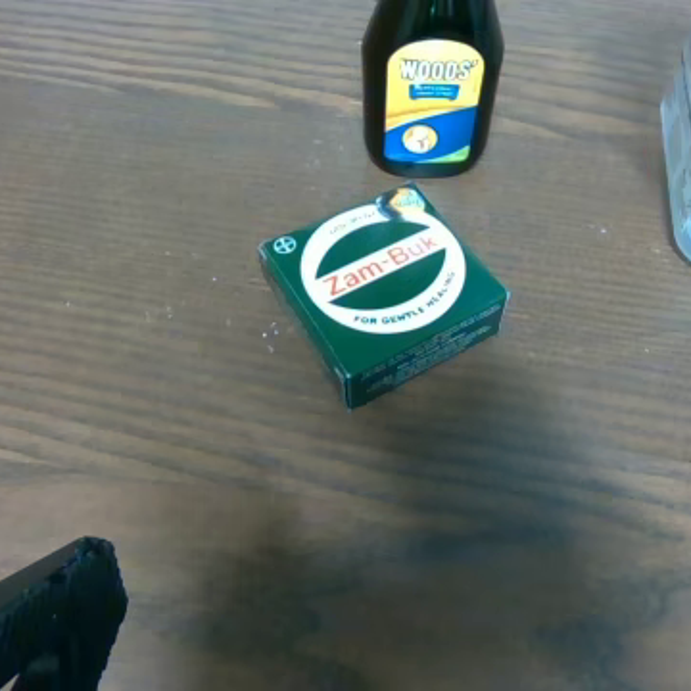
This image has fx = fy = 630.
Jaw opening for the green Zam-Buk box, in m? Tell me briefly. About 0.063 m across.
